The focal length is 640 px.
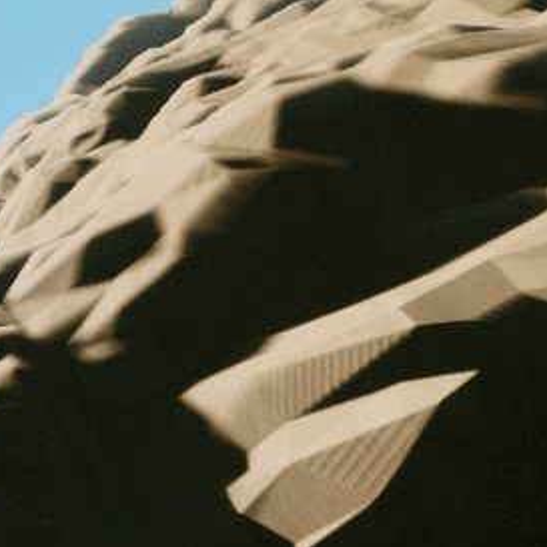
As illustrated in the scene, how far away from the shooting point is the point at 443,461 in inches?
191

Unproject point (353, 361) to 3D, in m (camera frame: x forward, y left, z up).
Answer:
(5.24, -0.55, -0.66)

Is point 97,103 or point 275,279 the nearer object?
point 275,279

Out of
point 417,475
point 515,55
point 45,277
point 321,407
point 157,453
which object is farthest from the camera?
point 45,277

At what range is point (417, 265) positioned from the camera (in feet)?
20.1

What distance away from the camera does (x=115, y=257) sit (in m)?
7.17

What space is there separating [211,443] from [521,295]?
2.76 metres

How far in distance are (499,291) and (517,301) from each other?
143 mm

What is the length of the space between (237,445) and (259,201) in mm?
2439

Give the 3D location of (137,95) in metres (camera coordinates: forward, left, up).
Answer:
(14.51, 3.24, 4.21)

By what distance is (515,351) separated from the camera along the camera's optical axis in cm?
503

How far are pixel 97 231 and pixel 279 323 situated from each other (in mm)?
2388

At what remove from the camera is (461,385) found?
191 inches

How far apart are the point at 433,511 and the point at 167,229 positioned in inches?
144

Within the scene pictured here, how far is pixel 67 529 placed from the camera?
6495 mm

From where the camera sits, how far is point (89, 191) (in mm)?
12372

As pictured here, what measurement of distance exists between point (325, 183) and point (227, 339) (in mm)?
1874

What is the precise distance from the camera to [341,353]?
208 inches

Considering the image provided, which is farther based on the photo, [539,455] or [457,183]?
[457,183]

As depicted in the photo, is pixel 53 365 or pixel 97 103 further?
pixel 97 103

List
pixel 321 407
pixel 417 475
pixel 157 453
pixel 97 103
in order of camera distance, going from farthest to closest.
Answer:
pixel 97 103
pixel 157 453
pixel 321 407
pixel 417 475

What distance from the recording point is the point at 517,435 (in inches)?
191

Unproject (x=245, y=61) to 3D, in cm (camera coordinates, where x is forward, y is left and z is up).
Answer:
(1403, 69, 471)
